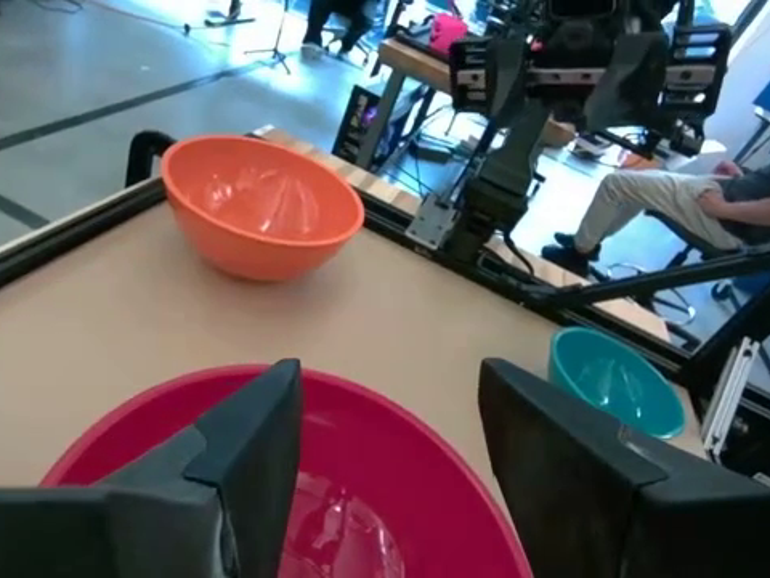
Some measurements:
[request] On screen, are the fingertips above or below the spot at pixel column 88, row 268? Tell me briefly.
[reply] The fingertips appear below the spot at pixel column 88, row 268 in the photo.
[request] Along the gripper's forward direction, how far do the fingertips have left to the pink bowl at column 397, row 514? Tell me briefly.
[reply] 187 millimetres from the fingertips.
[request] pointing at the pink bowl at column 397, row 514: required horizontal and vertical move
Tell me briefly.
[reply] It needs 26 millimetres right and 210 millimetres down.
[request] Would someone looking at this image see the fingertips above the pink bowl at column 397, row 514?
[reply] Yes.
